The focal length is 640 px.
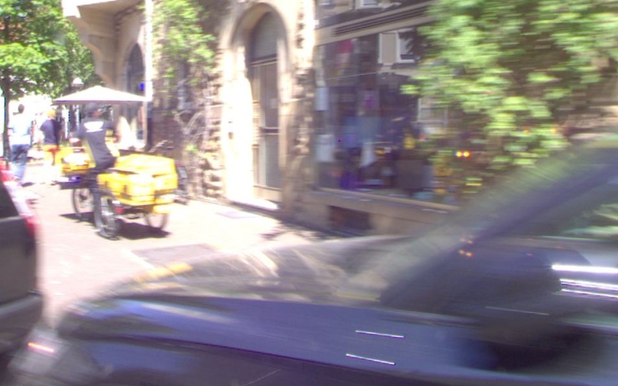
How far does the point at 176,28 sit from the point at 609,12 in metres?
8.55

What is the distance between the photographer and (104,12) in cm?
1580

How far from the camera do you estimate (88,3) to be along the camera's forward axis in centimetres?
1482

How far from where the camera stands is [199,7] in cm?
1179

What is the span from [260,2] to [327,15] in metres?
1.37

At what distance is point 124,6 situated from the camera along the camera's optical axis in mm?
15246

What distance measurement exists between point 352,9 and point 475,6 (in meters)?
4.76

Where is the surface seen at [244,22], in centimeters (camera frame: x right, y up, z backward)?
(-108, 275, -1049)

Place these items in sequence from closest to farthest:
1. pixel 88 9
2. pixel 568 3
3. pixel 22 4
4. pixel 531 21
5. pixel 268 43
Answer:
1. pixel 568 3
2. pixel 531 21
3. pixel 268 43
4. pixel 88 9
5. pixel 22 4

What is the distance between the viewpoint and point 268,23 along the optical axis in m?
10.4

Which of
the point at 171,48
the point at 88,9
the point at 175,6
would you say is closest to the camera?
the point at 175,6

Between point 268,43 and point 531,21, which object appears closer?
point 531,21

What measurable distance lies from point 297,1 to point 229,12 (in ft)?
6.96

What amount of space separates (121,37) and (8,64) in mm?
6630

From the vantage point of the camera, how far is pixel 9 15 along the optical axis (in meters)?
21.6

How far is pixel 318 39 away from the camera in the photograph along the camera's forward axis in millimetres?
8871

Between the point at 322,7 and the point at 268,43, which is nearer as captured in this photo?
the point at 322,7

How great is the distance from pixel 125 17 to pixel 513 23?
12.6m

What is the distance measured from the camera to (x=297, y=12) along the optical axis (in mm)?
9073

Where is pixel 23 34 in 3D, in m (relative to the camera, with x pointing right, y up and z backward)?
(-11.66, 6.22, -24.28)

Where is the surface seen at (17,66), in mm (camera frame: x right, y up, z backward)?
(-9768, 4062, -19989)

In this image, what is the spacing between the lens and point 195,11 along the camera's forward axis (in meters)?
11.2

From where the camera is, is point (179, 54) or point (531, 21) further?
point (179, 54)
